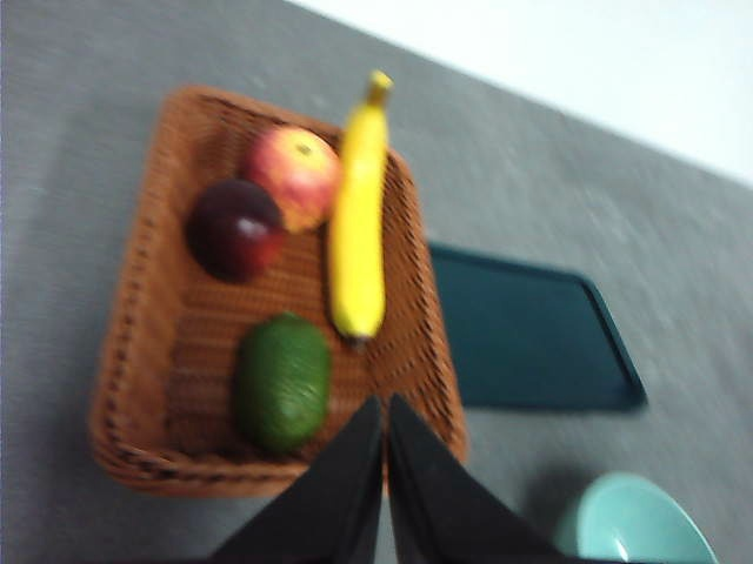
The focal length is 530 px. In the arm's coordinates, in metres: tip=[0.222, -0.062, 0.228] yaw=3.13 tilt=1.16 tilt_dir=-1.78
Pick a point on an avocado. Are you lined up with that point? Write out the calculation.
Avocado: pixel (280, 383)
Spot straight below the gripper: below the picture
Error right in the picture ~ 0.003 m
Error up in the picture ~ 0.095 m
Picture right, in the arm's axes = (cos(yaw), sin(yaw)) = (cos(3.13), sin(3.13)) = (-1.000, 0.012)
Picture up, in the arm's axes = (-sin(yaw), cos(yaw)) = (-0.012, -1.000)
Move = error right * picture right + error up * picture up = 0.003 * (-1.000, 0.012) + 0.095 * (-0.012, -1.000) = (-0.004, -0.095) m
Target = tip + move = (0.222, -0.062) + (-0.004, -0.095) = (0.218, -0.157) m
Distance to move = sqrt((-0.004)**2 + (-0.095)**2) = 0.095 m
Lined up (within 0.02 m)? 0.095 >= 0.02, so no
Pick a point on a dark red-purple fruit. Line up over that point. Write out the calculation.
Dark red-purple fruit: pixel (233, 229)
Spot straight below the gripper: below the picture
Error right in the picture ~ -0.042 m
Error up in the picture ~ 0.187 m
Picture right, in the arm's axes = (cos(yaw), sin(yaw)) = (cos(3.13), sin(3.13)) = (-1.000, 0.012)
Picture up, in the arm's axes = (-sin(yaw), cos(yaw)) = (-0.012, -1.000)
Move = error right * picture right + error up * picture up = -0.042 * (-1.000, 0.012) + 0.187 * (-0.012, -1.000) = (0.040, -0.188) m
Target = tip + move = (0.222, -0.062) + (0.040, -0.188) = (0.262, -0.250) m
Distance to move = sqrt(0.040**2 + (-0.188)**2) = 0.192 m
Lined up already (within 0.02 m)? 0.192 >= 0.02, so no
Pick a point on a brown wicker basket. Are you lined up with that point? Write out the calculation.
Brown wicker basket: pixel (142, 354)
Spot straight below the gripper: below the picture
Error right in the picture ~ -0.067 m
Error up in the picture ~ 0.097 m
Picture right, in the arm's axes = (cos(yaw), sin(yaw)) = (cos(3.13), sin(3.13)) = (-1.000, 0.012)
Picture up, in the arm's axes = (-sin(yaw), cos(yaw)) = (-0.012, -1.000)
Move = error right * picture right + error up * picture up = -0.067 * (-1.000, 0.012) + 0.097 * (-0.012, -1.000) = (0.066, -0.098) m
Target = tip + move = (0.222, -0.062) + (0.066, -0.098) = (0.288, -0.160) m
Distance to move = sqrt(0.066**2 + (-0.098)**2) = 0.118 m
Lined up (within 0.02 m)? 0.118 >= 0.02, so no
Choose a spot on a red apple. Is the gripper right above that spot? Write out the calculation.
Red apple: pixel (295, 175)
Spot straight below the gripper: below the picture
Error right in the picture ~ -0.014 m
Error up in the picture ~ 0.243 m
Picture right, in the arm's axes = (cos(yaw), sin(yaw)) = (cos(3.13), sin(3.13)) = (-1.000, 0.012)
Picture up, in the arm's axes = (-sin(yaw), cos(yaw)) = (-0.012, -1.000)
Move = error right * picture right + error up * picture up = -0.014 * (-1.000, 0.012) + 0.243 * (-0.012, -1.000) = (0.011, -0.243) m
Target = tip + move = (0.222, -0.062) + (0.011, -0.243) = (0.233, -0.305) m
Distance to move = sqrt(0.011**2 + (-0.243)**2) = 0.243 m
Lined up (within 0.02 m)? 0.243 >= 0.02, so no
